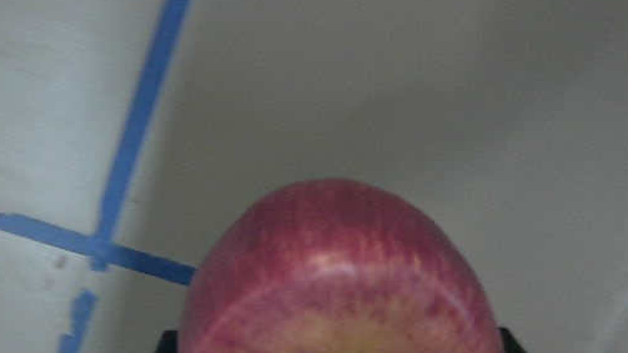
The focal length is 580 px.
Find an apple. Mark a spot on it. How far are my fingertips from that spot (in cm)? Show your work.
Where the fingertips would meet: at (332, 350), depth ≈ 16.0 cm
Apple: at (341, 316), depth ≈ 13.4 cm
Ahead = object depth - fingertip depth = 13.4 - 16.0 = -2.6 cm
Right of the fingertips ≈ 0.0 cm
Down from the fingertips ≈ -1.7 cm
Straight-line distance = √(ahead² + right² + down²) = √((-2.6)² + 0.0² + (-1.7)²) = 3.1 cm
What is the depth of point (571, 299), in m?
0.267
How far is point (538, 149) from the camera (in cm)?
25.1
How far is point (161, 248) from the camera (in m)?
0.257
